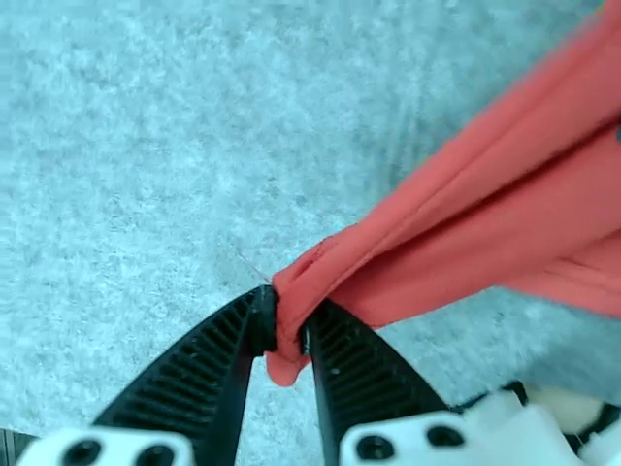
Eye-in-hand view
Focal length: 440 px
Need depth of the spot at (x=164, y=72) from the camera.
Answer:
Maybe 17.9 cm.
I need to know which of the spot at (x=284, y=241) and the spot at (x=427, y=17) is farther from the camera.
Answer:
The spot at (x=284, y=241) is further.
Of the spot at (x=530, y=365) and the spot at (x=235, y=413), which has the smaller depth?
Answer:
The spot at (x=235, y=413) is nearer the lens.
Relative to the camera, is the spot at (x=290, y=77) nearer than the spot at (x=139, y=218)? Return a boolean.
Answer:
true
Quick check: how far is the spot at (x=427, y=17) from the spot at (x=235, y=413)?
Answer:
Approximately 14.3 cm.
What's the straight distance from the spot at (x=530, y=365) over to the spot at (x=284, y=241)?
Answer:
Around 11.6 cm.
